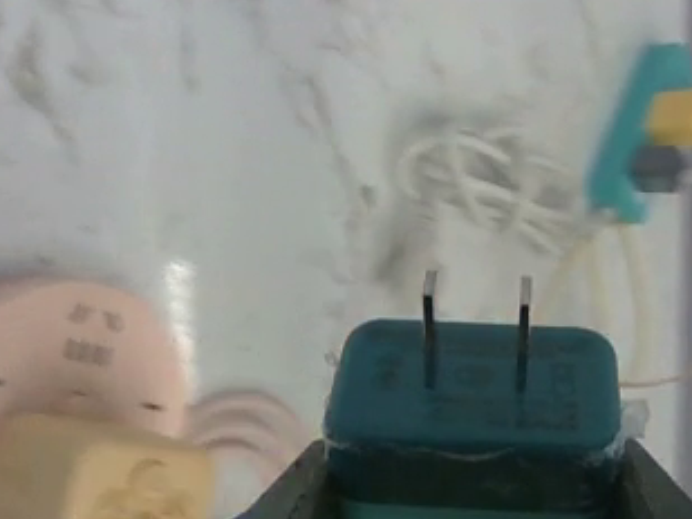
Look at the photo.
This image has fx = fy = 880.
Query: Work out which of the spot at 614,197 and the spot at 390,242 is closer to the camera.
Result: spot at 390,242
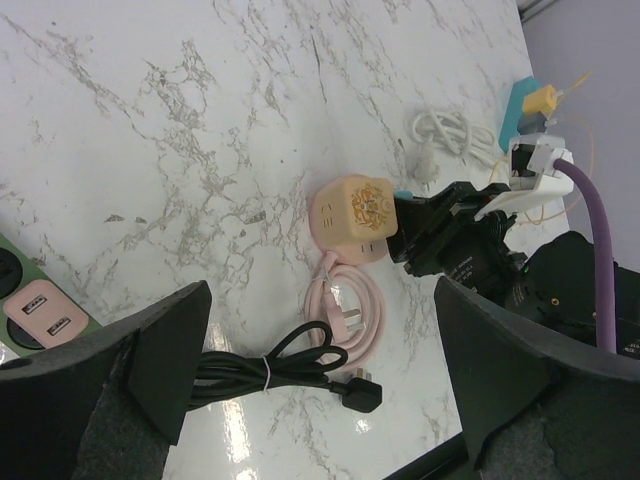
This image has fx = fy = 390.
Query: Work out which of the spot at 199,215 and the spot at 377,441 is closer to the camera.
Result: spot at 199,215
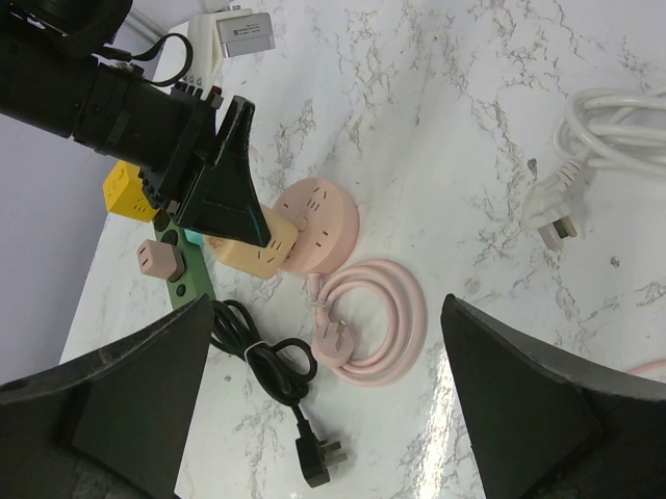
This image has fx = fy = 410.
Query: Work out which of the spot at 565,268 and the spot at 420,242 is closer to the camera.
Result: spot at 565,268
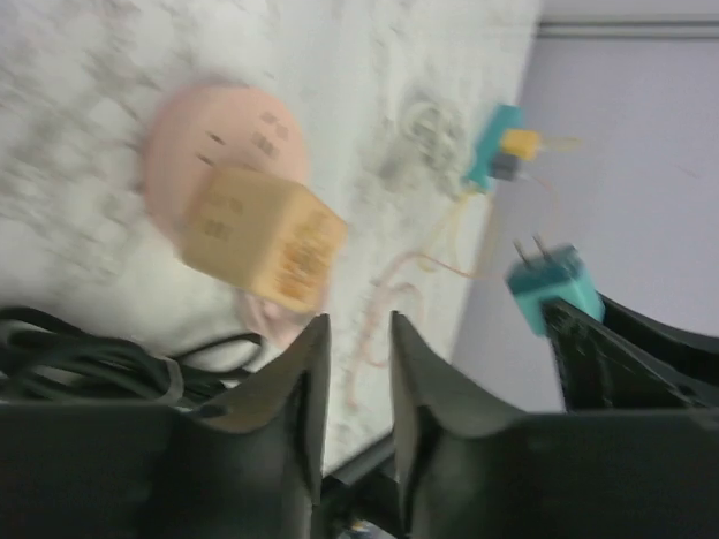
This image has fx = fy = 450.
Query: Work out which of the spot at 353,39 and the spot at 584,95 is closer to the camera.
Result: spot at 353,39
